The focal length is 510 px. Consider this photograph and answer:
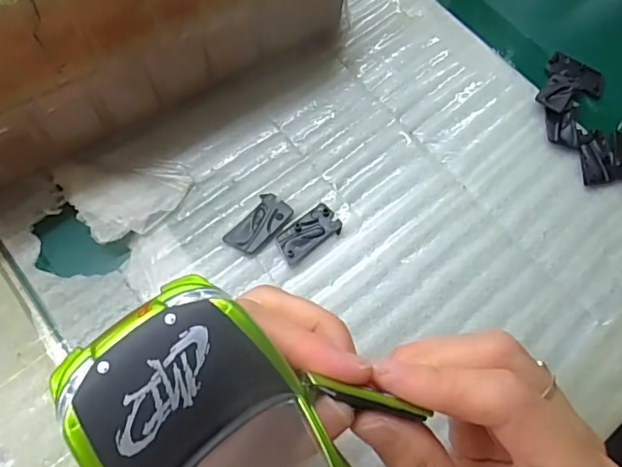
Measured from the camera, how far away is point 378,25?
0.30m

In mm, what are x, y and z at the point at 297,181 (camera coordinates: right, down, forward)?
(-7, -27, 263)

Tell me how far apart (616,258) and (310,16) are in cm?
20.3

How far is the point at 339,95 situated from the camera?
0.928ft

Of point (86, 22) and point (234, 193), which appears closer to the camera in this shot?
point (86, 22)

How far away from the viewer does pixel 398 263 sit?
0.25 metres

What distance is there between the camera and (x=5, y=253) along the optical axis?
0.25 metres

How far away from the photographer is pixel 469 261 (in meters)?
0.25

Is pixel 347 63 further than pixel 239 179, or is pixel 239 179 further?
pixel 347 63

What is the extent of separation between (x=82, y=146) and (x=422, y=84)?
0.612 feet

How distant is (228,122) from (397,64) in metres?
0.10

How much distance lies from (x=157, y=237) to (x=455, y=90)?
0.18m

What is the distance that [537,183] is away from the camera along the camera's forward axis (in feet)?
0.88

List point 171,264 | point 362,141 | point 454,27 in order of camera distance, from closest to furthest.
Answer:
point 171,264 < point 362,141 < point 454,27

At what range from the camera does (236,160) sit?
26.7 cm

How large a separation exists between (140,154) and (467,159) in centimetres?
17.2

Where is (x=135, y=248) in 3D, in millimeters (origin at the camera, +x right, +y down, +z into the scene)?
(-85, 7, 248)

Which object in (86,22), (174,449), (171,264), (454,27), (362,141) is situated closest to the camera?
(174,449)

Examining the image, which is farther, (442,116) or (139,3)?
(442,116)

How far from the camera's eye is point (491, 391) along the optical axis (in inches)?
5.51

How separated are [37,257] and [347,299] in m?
0.15

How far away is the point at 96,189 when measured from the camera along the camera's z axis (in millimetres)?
252

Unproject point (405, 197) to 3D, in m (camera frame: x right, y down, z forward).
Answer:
(0.048, -0.019, 0.263)
